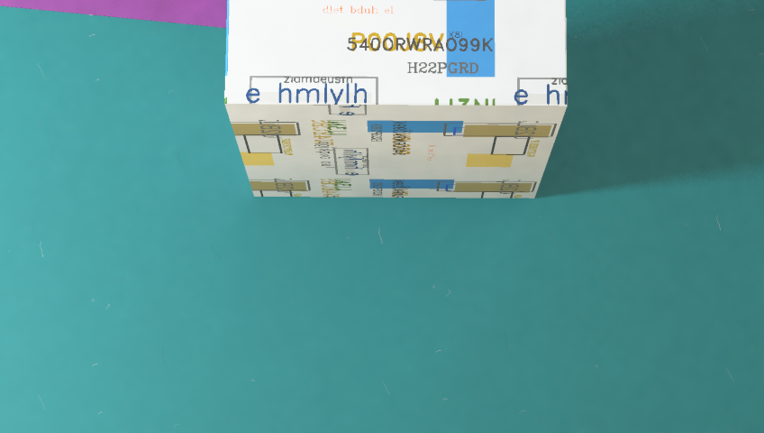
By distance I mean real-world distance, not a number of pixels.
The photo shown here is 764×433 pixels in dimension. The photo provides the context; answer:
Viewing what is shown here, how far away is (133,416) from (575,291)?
0.916ft

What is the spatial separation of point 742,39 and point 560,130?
13.0cm

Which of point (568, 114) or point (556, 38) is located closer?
point (556, 38)

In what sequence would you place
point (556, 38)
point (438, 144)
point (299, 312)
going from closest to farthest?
point (556, 38), point (438, 144), point (299, 312)

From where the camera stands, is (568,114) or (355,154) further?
(568,114)

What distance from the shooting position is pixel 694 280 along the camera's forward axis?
1.15m

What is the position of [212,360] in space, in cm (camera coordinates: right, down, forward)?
(-10.3, 8.7, 114.5)

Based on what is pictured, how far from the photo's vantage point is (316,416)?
3.733 ft

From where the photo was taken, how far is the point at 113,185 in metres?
1.17

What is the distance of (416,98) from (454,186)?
0.614ft

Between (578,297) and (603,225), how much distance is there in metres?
0.05

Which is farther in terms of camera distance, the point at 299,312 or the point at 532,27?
the point at 299,312

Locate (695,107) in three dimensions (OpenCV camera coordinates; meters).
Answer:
(0.196, -0.068, 1.177)

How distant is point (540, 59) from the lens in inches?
37.67

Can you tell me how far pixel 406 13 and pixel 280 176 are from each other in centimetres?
18.4

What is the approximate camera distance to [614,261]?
1157 millimetres

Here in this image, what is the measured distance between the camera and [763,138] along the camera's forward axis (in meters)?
1.17

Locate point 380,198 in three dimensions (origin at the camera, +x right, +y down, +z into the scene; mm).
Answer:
(-1, -11, 1165)

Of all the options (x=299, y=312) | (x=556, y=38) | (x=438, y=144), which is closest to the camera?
(x=556, y=38)

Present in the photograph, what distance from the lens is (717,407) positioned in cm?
113.8

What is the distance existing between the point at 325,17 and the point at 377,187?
0.20 metres

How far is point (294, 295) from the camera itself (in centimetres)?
115.3

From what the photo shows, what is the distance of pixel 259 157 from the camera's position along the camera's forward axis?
3.494ft
